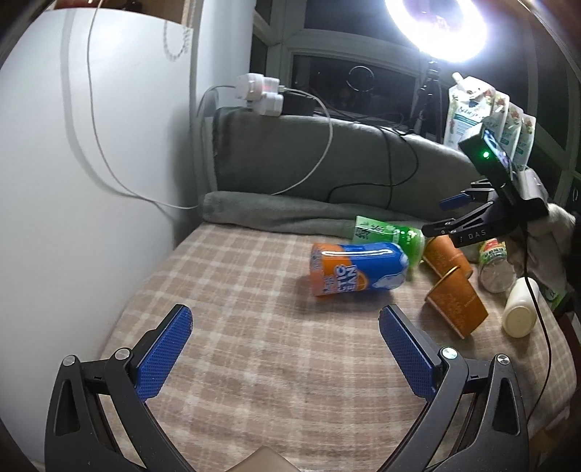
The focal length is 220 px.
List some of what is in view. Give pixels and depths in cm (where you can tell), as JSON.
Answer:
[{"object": "green tea bottle", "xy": [392, 236], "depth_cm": 30.6}, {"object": "clear jar", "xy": [495, 264]}, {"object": "white bottle", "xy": [519, 309]}, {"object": "orange-and-blue bottle", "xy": [358, 268], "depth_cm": 24.7}]

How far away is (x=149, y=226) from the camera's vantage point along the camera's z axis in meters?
0.318

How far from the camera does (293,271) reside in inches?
12.22

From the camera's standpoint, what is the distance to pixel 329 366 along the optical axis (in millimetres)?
196

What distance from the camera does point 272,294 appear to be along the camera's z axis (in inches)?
10.74

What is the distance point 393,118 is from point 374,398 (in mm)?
1183

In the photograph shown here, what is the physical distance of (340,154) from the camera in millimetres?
351

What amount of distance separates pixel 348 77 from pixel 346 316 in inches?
43.28

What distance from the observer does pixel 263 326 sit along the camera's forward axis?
0.758ft

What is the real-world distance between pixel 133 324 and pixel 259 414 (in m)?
0.178

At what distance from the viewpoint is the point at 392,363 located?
0.643 ft

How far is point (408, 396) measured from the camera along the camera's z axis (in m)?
0.161

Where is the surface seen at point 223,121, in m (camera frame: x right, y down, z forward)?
(-0.114, -0.214, 0.348)

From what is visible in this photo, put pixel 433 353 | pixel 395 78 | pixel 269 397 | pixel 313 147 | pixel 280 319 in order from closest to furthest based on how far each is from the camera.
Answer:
pixel 433 353, pixel 269 397, pixel 280 319, pixel 313 147, pixel 395 78

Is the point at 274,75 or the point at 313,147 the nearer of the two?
the point at 313,147

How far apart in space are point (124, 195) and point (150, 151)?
8.2 centimetres

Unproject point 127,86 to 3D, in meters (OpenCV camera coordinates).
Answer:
(-0.213, -0.207, 0.186)

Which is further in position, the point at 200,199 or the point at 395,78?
the point at 395,78
